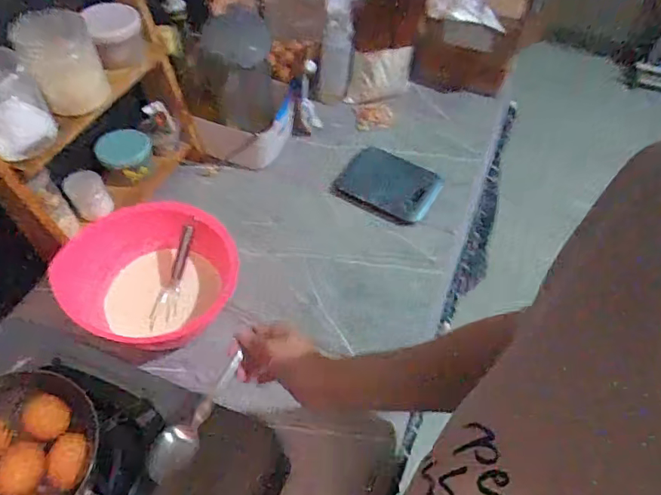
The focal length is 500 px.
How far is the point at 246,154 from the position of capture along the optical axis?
0.95m

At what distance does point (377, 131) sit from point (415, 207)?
228mm

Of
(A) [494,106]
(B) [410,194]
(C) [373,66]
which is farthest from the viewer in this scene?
(A) [494,106]

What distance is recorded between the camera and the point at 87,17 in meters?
0.67

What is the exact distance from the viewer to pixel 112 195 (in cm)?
83.8

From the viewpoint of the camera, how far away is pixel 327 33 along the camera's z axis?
0.96 m

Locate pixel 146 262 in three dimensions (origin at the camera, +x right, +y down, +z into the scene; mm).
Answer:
(-281, 22, 769)

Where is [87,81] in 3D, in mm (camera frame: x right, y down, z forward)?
(-331, -226, 688)

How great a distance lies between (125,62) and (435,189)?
560 mm

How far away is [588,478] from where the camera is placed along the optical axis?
0.787 ft

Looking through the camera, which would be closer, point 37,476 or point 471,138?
point 37,476

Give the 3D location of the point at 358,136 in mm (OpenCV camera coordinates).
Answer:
(59, -230, 1048)

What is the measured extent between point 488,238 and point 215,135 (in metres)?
0.56

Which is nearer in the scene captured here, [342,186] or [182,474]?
[182,474]

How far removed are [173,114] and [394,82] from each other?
0.46 m

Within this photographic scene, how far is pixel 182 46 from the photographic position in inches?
34.76

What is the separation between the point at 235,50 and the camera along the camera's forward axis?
0.93m

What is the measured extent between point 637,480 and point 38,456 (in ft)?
1.66

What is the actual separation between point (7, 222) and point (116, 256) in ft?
0.49

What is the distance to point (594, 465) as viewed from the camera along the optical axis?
0.789 ft

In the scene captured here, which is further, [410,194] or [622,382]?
[410,194]

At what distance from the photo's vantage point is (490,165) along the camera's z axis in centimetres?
102.9

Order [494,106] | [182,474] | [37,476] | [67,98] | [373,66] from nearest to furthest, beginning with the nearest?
[37,476] < [182,474] < [67,98] < [373,66] < [494,106]
